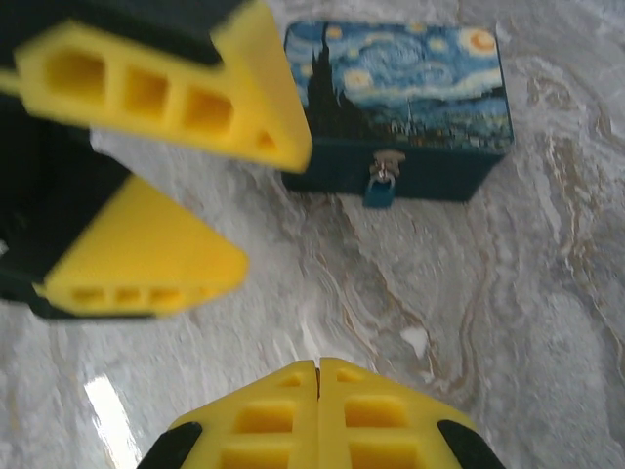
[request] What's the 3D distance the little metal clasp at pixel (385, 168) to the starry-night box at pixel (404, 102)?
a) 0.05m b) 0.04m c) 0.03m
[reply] a) 0.05m
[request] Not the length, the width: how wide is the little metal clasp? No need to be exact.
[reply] 0.02m
